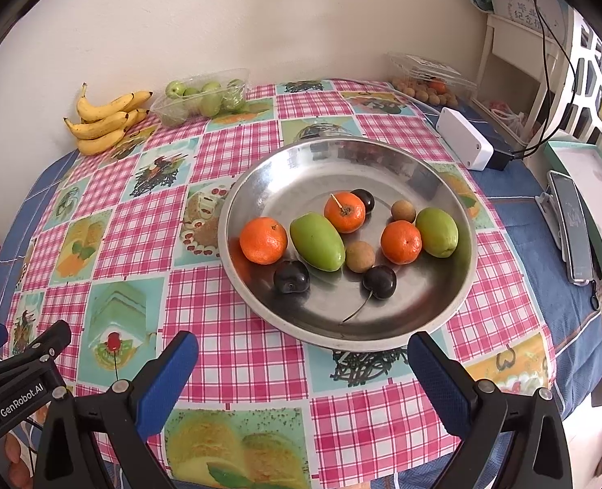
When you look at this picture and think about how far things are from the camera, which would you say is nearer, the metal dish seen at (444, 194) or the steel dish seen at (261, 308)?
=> The steel dish.
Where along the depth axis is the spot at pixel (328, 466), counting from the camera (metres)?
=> 0.121 m.
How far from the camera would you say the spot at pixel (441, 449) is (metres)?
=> 0.117 m.
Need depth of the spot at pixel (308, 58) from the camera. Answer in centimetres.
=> 43.7 cm.
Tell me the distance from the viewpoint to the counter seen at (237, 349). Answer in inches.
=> 7.1 in.
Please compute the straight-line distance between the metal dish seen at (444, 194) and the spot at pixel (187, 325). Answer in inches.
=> 11.0 in.
